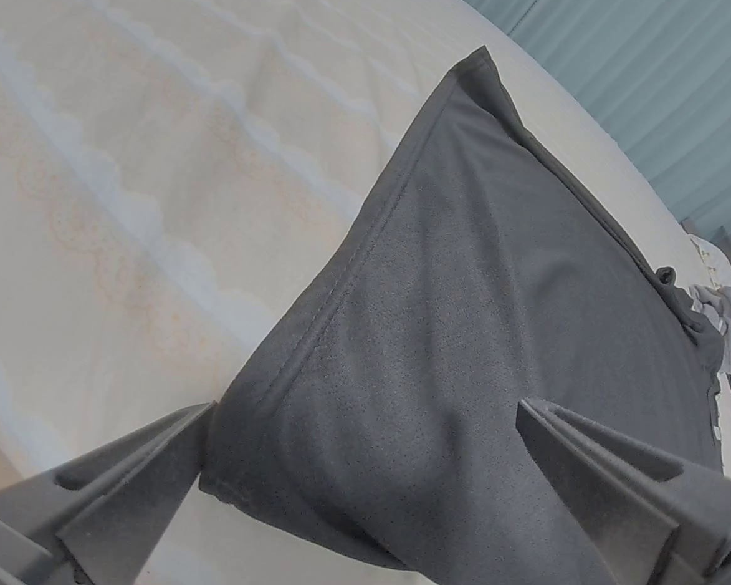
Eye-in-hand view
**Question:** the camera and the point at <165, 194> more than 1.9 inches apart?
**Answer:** yes

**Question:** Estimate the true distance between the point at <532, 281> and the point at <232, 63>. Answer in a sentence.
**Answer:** The vector from the point at <532, 281> to the point at <232, 63> has a length of 227 millimeters.

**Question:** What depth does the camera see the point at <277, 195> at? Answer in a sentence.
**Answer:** The point at <277, 195> appears at a camera distance of 135 millimeters.

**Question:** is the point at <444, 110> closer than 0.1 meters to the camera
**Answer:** no

